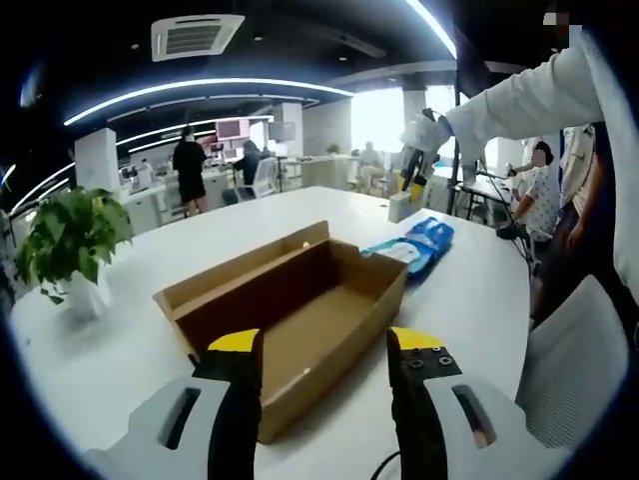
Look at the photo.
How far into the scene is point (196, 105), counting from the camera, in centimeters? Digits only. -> 384.8
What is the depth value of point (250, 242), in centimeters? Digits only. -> 58.2
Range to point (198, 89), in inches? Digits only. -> 119.1
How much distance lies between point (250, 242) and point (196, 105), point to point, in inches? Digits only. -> 224.6
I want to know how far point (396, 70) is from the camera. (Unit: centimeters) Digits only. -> 309.8
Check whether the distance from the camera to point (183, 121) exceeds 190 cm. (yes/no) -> yes
